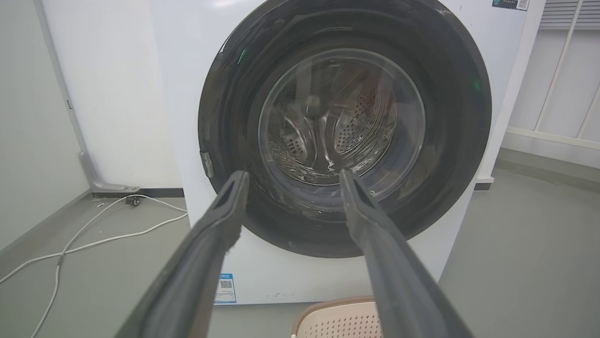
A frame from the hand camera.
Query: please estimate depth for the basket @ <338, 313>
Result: It's 51.4 centimetres away.
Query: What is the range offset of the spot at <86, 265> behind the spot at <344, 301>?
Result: The gap is 26.2 centimetres.
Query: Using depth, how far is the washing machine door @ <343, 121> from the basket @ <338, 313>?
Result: About 41.3 centimetres, straight-line.
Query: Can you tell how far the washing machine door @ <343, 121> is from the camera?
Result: I'd say 47.9 centimetres.
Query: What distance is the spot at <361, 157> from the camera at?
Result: That's 52.0 centimetres.
